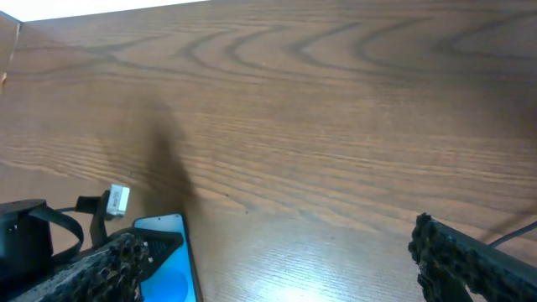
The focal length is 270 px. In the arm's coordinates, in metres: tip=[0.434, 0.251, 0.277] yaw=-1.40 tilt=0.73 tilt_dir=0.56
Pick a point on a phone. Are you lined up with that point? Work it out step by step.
Phone: at (172, 284)
Where the gripper would land if lowered straight down: (336, 224)
Gap right in the image ~ -0.210 m
Gap up in the image ~ -0.080 m
Image right, in the arm's axes = (cos(yaw), sin(yaw)) = (cos(-1.40), sin(-1.40)) = (0.170, -0.985)
Image up, in the arm's axes = (-sin(yaw), cos(yaw)) = (0.985, 0.170)
Move = gap right * image right + gap up * image up = -0.210 * (0.170, -0.985) + (-0.080) * (0.985, 0.170) = (-0.114, 0.193) m
Target = tip + move = (0.434, 0.251) + (-0.114, 0.193) = (0.320, 0.444) m
Distance to move = sqrt((-0.114)**2 + 0.193**2) = 0.224 m
Lined up (within 0.02 m)? 0.224 >= 0.02, so no
